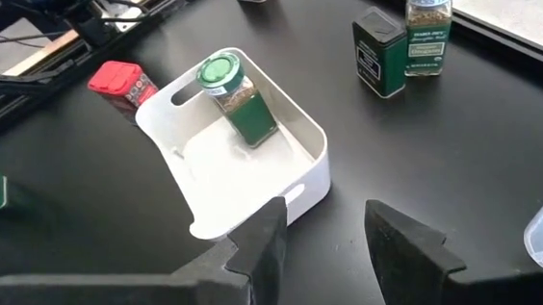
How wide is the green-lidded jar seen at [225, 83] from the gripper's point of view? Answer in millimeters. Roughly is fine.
41 millimetres
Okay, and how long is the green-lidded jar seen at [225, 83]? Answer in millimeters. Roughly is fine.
107 millimetres
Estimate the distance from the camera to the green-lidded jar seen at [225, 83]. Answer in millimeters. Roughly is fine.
285 millimetres
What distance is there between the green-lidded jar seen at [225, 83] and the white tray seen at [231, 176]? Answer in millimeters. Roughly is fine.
117 millimetres
